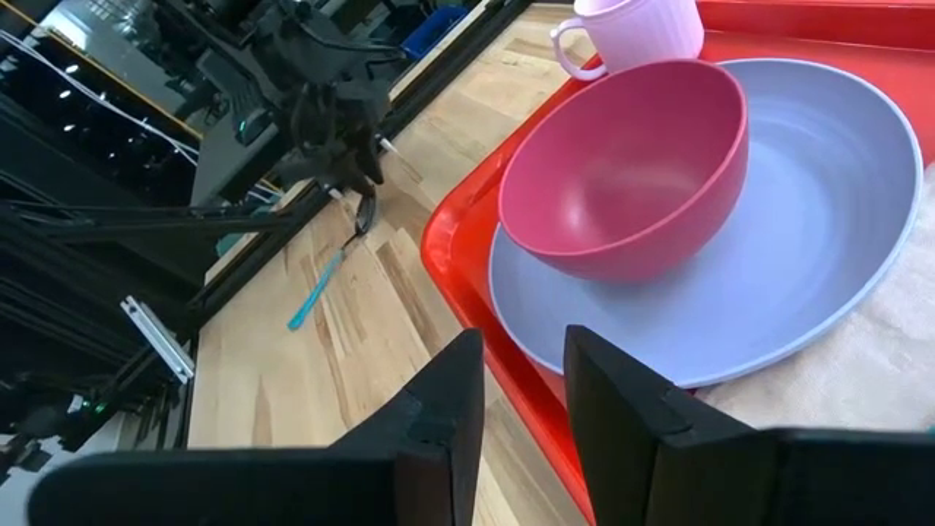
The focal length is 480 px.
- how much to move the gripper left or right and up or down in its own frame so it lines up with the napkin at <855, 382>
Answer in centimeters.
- It's 16.1 centimeters right and 6.9 centimeters down.
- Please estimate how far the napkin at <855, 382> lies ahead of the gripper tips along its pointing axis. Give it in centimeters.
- Approx. 8.5 centimeters.
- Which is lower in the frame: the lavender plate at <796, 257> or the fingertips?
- In the frame, the fingertips appear lower than the lavender plate at <796, 257>.
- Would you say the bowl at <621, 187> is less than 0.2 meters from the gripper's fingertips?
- no
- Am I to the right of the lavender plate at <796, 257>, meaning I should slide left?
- no
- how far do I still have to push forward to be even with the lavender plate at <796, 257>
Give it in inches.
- Approx. 5.9 inches.
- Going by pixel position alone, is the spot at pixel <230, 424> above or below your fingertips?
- In the photo, the spot at pixel <230, 424> is below the fingertips.
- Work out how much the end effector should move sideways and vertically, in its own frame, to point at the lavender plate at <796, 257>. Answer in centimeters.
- You'd move 16.6 centimeters right and 3.2 centimeters down.
